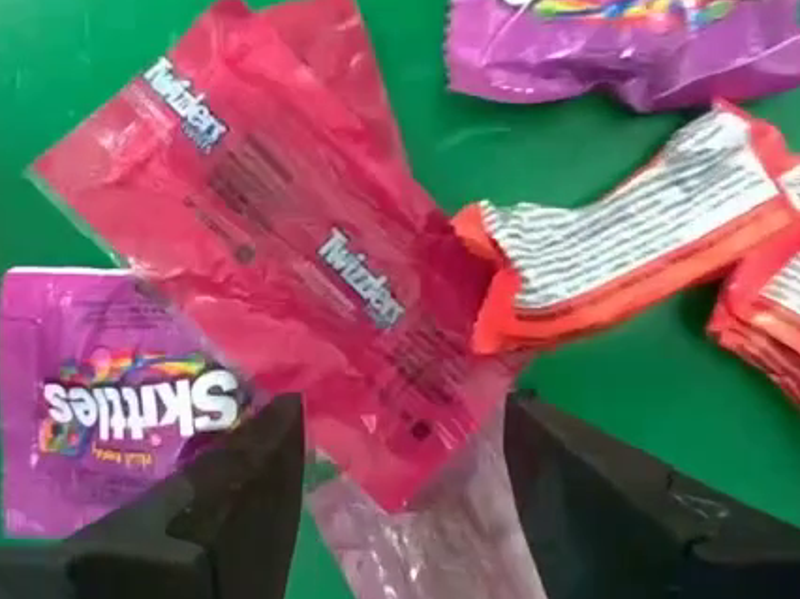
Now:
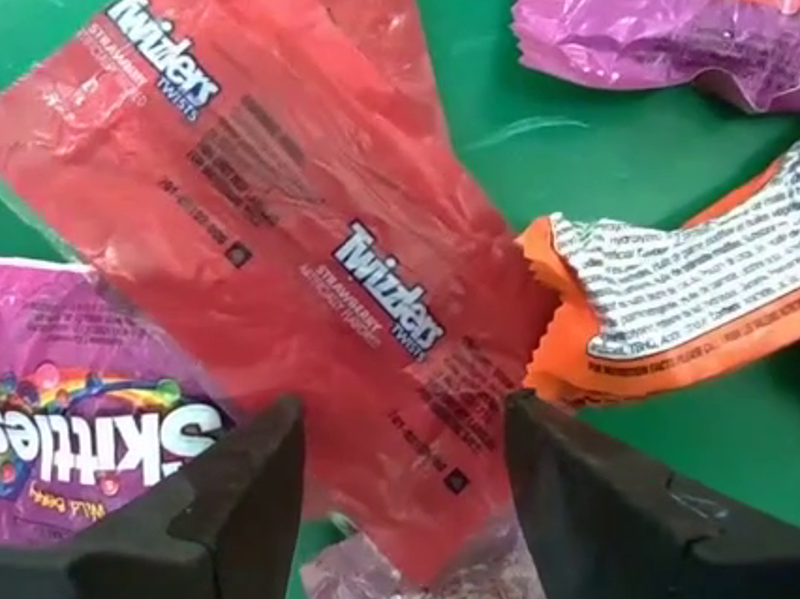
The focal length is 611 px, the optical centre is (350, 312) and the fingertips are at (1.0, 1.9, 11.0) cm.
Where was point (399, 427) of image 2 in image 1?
[374, 388]
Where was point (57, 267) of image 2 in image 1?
[102, 272]
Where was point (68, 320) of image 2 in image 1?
[114, 312]
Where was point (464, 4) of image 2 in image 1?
[408, 38]
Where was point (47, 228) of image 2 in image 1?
[101, 239]
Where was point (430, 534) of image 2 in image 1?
[403, 472]
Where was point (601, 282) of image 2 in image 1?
[518, 250]
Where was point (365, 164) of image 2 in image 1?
[339, 183]
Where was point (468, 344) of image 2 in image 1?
[424, 318]
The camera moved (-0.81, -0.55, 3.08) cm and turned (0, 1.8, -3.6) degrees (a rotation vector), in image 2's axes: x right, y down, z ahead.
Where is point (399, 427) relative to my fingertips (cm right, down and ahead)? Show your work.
Same point in image 1: (374, 388)
Lens distortion: small
Corrected for the turn = (374, 388) rotated by (0, -1.8, 3.6) degrees = (350, 389)
Disparity in x = 350 - 399 = -49 px
Pixels from centre = 350 - 350 = 0 px
Depth = (focal length × move right - pixels from centre × move ahead) / disparity = (611 × (-0.81) - 0 × 3.08) / (-49) = (-494.91 - 0) / (-49) = -494.91 / (-49) = 10.1 cm
Right of the camera = (x - centre x) × depth / focal length = (399 - 350) × 10.1 / 611 = 0.8 cm
Down from the camera = (y - centre y) × depth / focal length = (427 - 312) × 10.1 / 611 = 1.9 cm
From the fingertips = (right, down, depth) - fingertips = (0.8, 1.9, 10.1) - (1.0, 1.9, 11.0) = (-0.2, 0.0, -0.9) cm
Between the fingers? yes
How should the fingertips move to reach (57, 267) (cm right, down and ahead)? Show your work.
Same point in image 1: (102, 272)
Lens distortion: small
Corrected for the turn = (102, 272) rotated by (0, -1.8, 3.6) degrees = (82, 255)
Disparity in x = 82 - 57 = 25 px
Pixels from centre = 82 - 350 = -268 px
Depth = (focal length × move right - pixels from centre × move ahead) / disparity = (611 × (-0.81) - (-268) × 3.08) / 25 = (-494.91 - (-825.44)) / 25 = 330.53 / 25 = 13.2 cm
Right of the camera = (x - centre x) × depth / focal length = (57 - 350) × 13.2 / 611 = -6.3 cm
Down from the camera = (y - centre y) × depth / focal length = (267 - 312) × 13.2 / 611 = -1.0 cm
From the fingertips = (right, down, depth) - fingertips = (-6.3, -1.0, 13.2) - (1.0, 1.9, 11.0) = (-7.3, -2.9, 2.2) cm
Between the fingers? no
